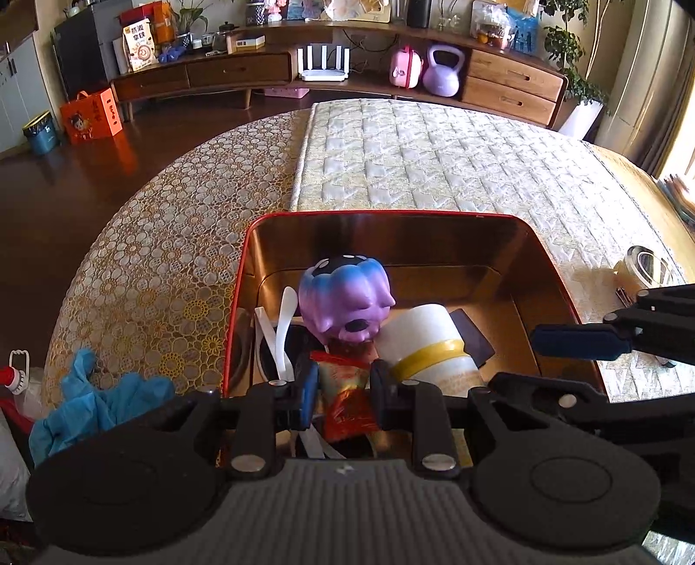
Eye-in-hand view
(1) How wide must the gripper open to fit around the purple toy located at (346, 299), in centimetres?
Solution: I'd say 4.9 centimetres.
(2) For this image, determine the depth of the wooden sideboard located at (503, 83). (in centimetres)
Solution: The camera is 119.2 centimetres from the wooden sideboard located at (503, 83).
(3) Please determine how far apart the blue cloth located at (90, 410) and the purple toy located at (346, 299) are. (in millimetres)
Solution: About 162 millimetres apart.
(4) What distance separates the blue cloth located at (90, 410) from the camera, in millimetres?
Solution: Looks like 133 millimetres.
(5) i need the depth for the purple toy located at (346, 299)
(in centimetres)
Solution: I'd estimate 16.3 centimetres.
